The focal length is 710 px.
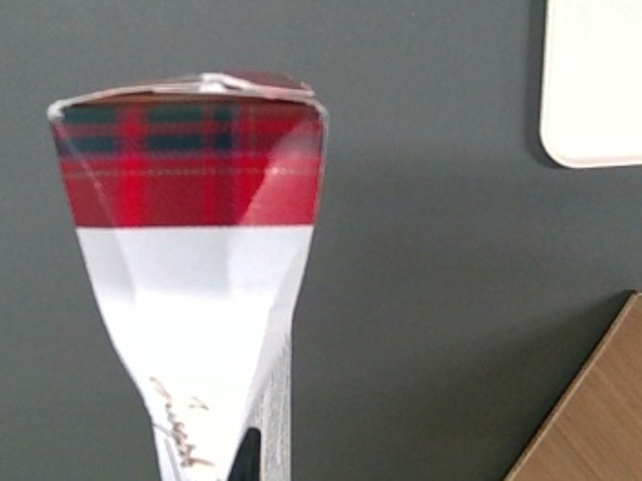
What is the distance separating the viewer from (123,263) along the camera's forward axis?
4.65 inches

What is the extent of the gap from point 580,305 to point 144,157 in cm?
58.3

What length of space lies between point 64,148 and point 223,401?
0.051 metres

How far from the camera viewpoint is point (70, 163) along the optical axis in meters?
0.117

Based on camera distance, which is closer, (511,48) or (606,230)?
(511,48)

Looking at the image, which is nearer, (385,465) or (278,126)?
(278,126)

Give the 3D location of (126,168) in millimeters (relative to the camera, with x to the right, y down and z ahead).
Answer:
(-33, -12, 117)

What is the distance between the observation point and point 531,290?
62.7 cm

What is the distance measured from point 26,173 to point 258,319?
491 millimetres

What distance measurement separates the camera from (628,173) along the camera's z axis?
0.601 metres

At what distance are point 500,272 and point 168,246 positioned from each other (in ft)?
1.745

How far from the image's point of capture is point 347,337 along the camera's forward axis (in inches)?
24.62

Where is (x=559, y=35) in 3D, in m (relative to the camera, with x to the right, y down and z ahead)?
(0.182, -0.158, 0.556)

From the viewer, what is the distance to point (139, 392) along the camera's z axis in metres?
0.626

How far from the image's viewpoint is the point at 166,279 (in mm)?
118

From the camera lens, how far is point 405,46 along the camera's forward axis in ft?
1.804

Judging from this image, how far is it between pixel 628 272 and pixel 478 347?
142 mm

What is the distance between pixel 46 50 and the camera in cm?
52.3

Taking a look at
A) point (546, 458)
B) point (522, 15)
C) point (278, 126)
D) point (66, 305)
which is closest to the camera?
point (278, 126)

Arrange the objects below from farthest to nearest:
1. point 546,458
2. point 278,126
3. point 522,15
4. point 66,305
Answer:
point 546,458 → point 66,305 → point 522,15 → point 278,126

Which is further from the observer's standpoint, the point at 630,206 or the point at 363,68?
the point at 630,206

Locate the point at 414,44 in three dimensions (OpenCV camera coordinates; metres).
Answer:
(0.071, -0.151, 0.550)
